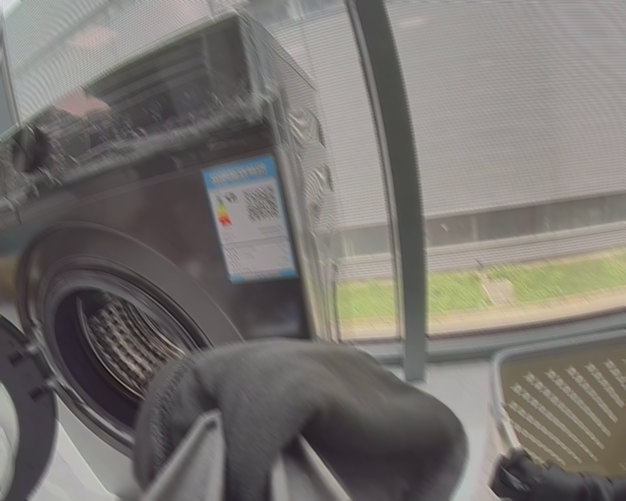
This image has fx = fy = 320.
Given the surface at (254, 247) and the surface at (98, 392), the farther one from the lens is the surface at (98, 392).
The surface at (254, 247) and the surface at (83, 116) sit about 22.9 cm from each other.
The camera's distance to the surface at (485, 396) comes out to 83.1 cm.
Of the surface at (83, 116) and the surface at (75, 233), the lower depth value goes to the surface at (83, 116).
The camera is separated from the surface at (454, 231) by 91.3 cm.
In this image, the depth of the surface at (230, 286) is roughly 30.7 cm.
